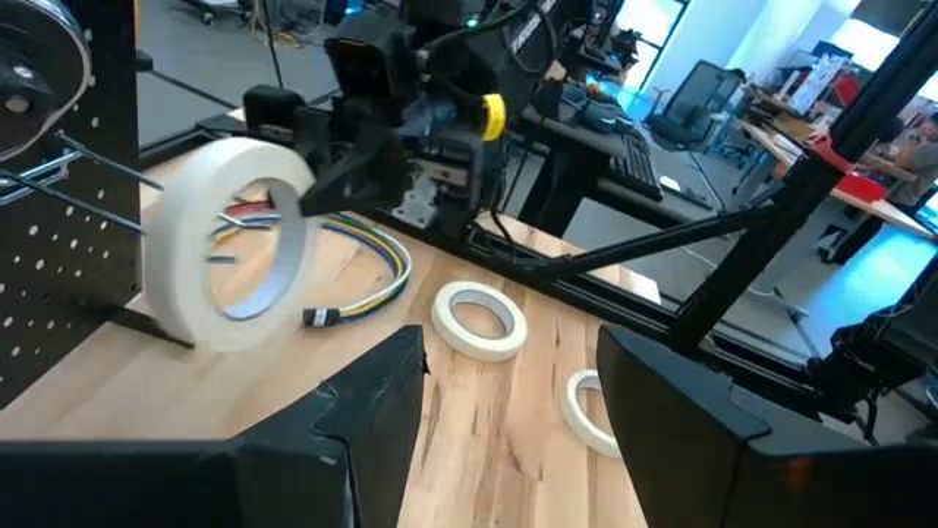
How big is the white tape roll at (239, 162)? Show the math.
Real size ~ 10.9 cm
Opposite edges: (211, 347), (247, 140)
Size in the image = sqrt((247 - 211)**2 + (347 - 140)**2) = 210 px
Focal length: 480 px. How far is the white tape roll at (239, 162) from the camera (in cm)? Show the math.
Distance = focal length * real size / size in the image = 480 * 10.9 / 210 = 24.9 cm
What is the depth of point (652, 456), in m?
0.081
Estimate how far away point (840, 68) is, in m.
3.871
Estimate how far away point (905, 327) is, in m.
0.614
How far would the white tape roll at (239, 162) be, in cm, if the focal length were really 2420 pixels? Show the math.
Distance = focal length * real size / size in the image = 2420 * 10.9 / 210 = 125.6 cm
